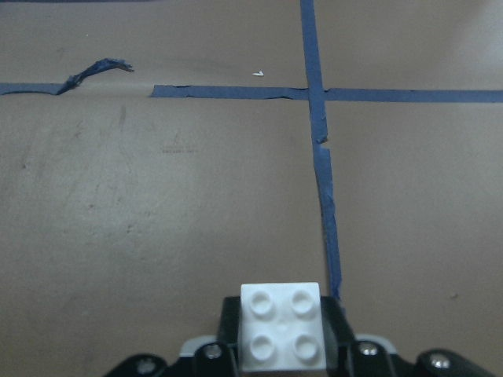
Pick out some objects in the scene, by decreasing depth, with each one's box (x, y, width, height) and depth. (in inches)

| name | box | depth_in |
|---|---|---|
| blue masking tape | [325, 88, 178, 15] | 9.3 |
| blue masking tape | [150, 85, 158, 15] | 9.2 |
| blue masking tape | [0, 58, 133, 37] | 9.2 |
| blue masking tape | [300, 0, 42, 298] | 8.4 |

